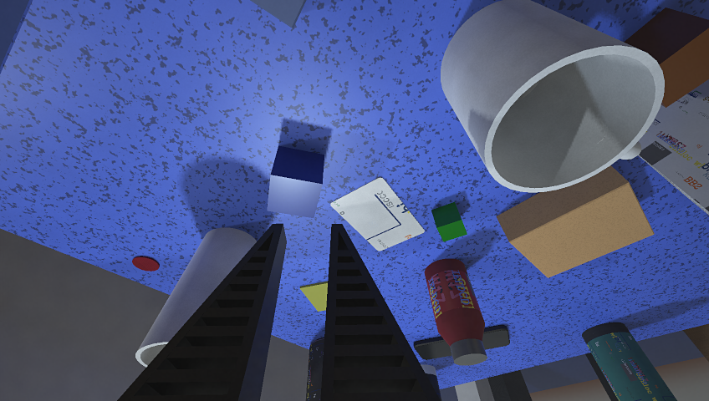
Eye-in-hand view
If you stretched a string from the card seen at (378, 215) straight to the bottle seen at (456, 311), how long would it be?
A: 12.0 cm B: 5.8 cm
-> A
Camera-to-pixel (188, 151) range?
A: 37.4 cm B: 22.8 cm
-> B
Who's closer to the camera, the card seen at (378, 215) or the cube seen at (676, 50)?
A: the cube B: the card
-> A
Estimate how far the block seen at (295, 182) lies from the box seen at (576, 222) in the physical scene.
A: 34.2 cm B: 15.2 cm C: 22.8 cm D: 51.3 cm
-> C
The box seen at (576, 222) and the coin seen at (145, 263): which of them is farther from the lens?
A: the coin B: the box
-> A
